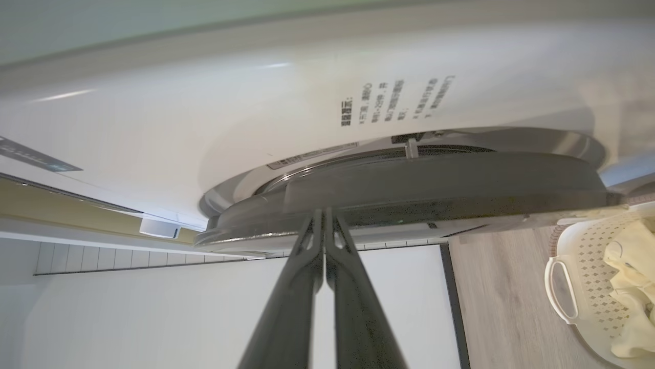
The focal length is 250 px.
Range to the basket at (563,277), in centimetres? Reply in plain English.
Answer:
The basket at (563,277) appears at a camera distance of 41.0 centimetres.
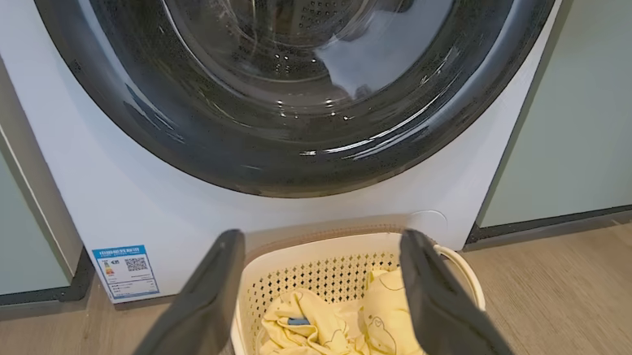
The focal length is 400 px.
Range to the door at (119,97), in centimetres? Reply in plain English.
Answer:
The door at (119,97) appears at a camera distance of 38.7 centimetres.
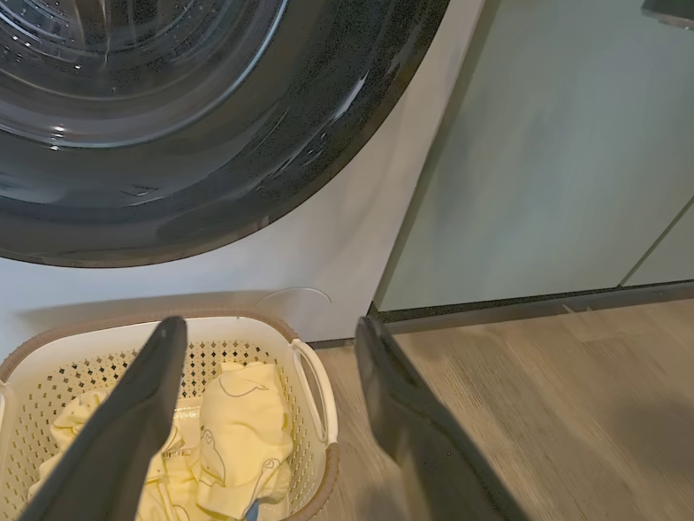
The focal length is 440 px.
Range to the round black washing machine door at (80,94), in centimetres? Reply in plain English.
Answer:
The round black washing machine door at (80,94) appears at a camera distance of 32.1 centimetres.
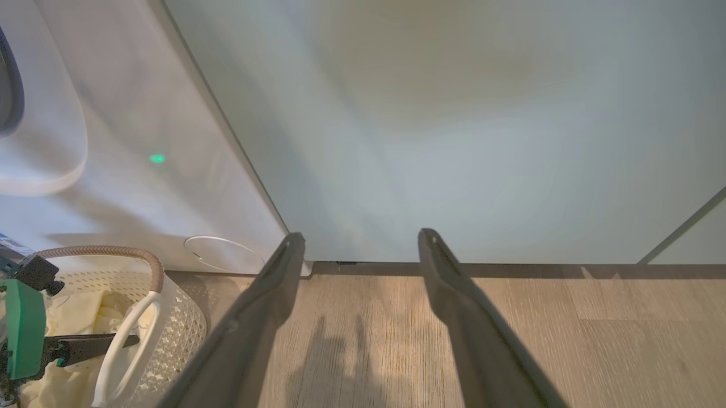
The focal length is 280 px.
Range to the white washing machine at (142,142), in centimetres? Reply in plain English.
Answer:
The white washing machine at (142,142) appears at a camera distance of 23.4 centimetres.
